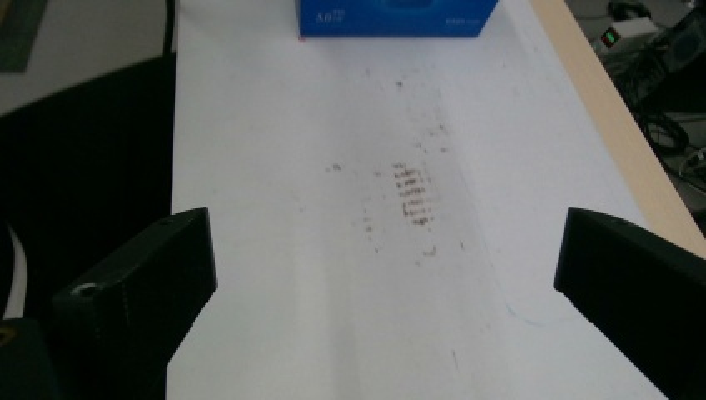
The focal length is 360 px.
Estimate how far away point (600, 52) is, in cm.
143.1
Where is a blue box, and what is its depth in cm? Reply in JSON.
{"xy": [330, 17], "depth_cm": 43.2}
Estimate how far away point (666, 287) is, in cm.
6.8
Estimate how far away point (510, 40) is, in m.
0.505
